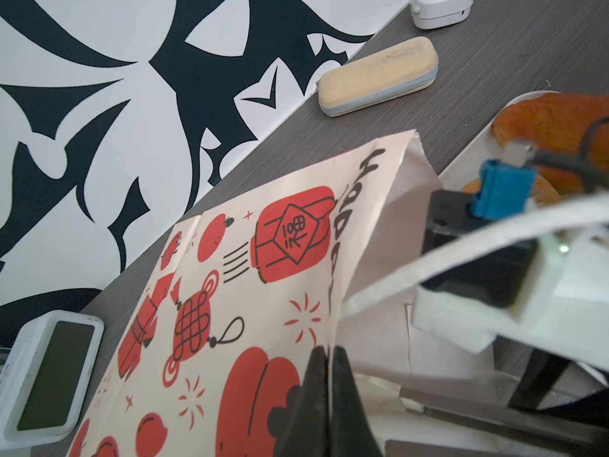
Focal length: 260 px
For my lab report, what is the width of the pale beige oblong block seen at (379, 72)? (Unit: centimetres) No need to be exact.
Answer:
7
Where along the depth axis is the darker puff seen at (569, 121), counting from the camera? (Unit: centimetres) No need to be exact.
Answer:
24
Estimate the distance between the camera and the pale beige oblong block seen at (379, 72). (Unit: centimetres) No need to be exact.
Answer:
37
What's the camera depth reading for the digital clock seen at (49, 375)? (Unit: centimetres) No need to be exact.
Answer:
31
